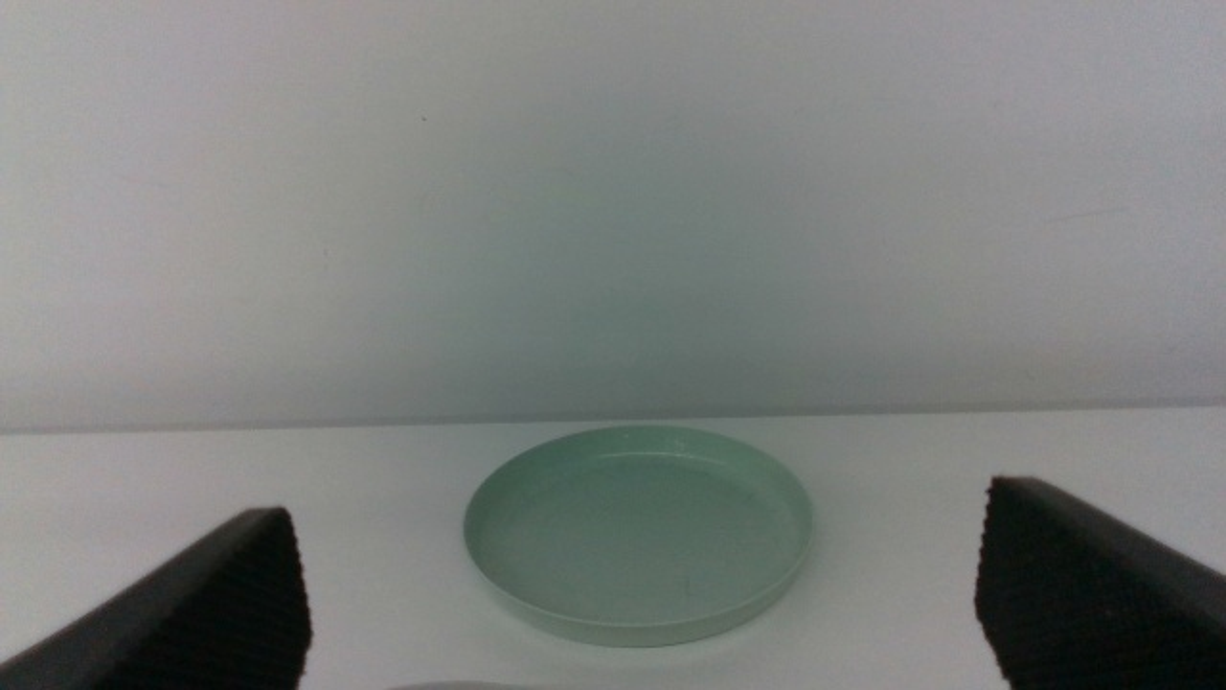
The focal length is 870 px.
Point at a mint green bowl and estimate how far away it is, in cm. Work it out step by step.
Pixel: (640, 524)
Endpoints: (464, 535), (811, 535)
Size in the image = 811 - 464 = 347 px
Physical size: about 18.4 cm
Depth = focal length * physical size / size in the image = 870 * 18.4 / 347 = 46.1 cm
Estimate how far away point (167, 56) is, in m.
0.57
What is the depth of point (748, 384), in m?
0.68
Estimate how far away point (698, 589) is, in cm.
43.1
